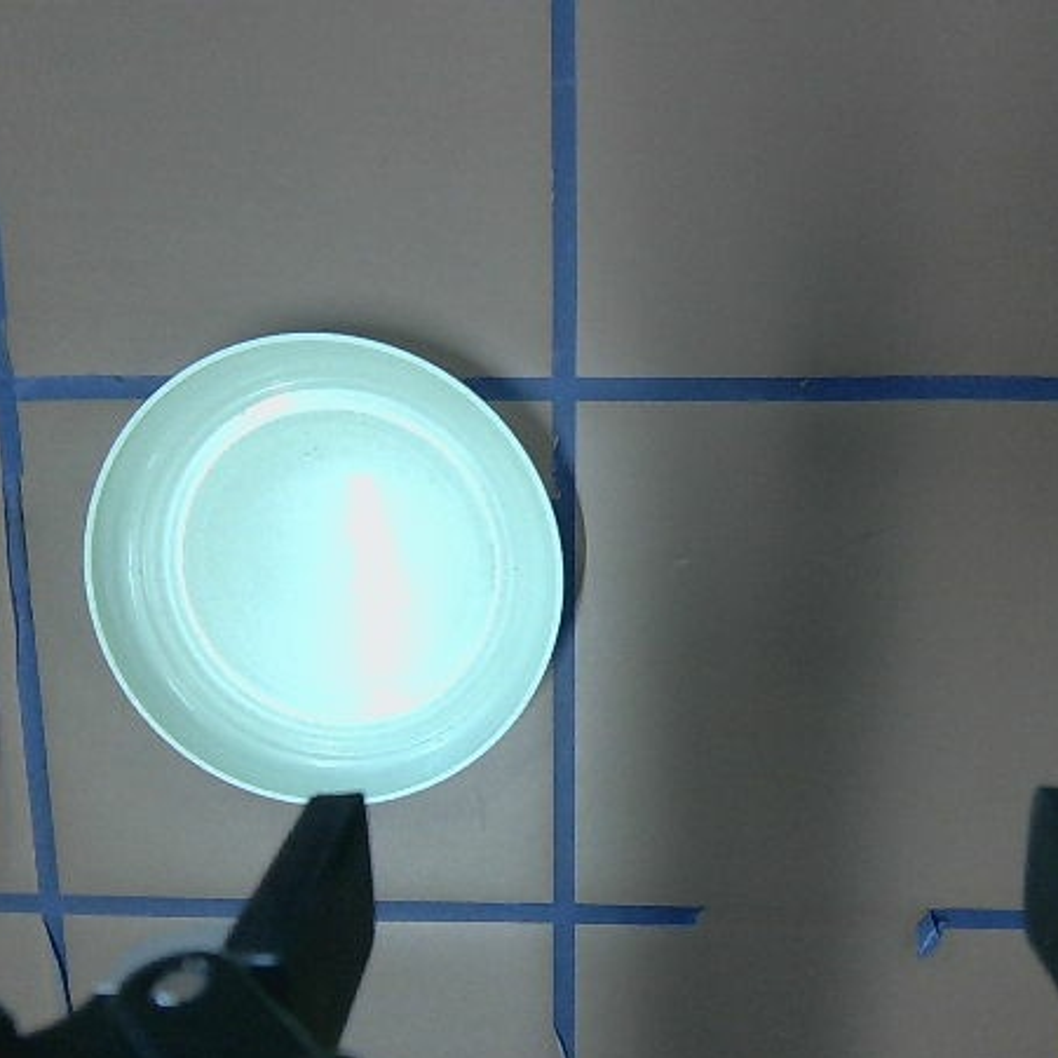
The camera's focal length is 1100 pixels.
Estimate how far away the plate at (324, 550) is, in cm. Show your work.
True span ≈ 19.8 cm
Edges: (85, 567), (561, 567)
Span in the image = 561 - 85 = 476 px
Depth = focal length * true span / span in the image = 1100 * 19.8 / 476 = 45.8 cm
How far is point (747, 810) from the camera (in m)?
0.490
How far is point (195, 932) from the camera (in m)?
0.510
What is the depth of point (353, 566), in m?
0.469
